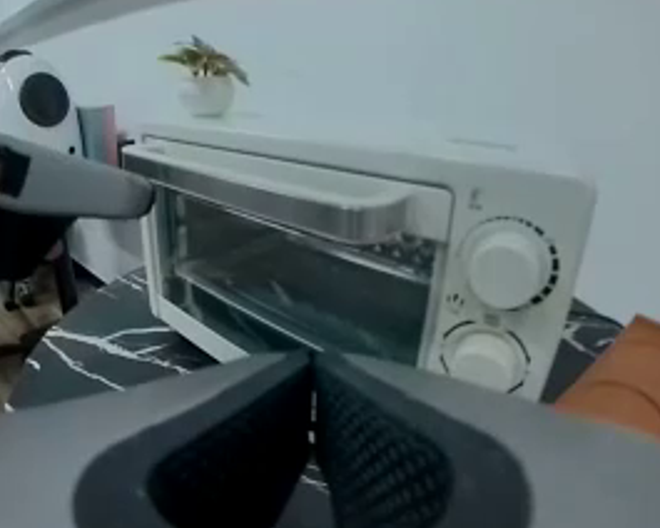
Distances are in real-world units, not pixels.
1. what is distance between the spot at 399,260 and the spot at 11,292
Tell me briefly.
~213 cm
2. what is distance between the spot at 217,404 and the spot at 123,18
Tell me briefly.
~162 cm
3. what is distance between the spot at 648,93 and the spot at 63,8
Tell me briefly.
~234 cm
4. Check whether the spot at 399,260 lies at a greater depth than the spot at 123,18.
nope
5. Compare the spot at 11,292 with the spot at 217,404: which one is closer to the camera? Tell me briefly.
The spot at 217,404 is closer to the camera.
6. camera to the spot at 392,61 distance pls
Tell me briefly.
72 cm.
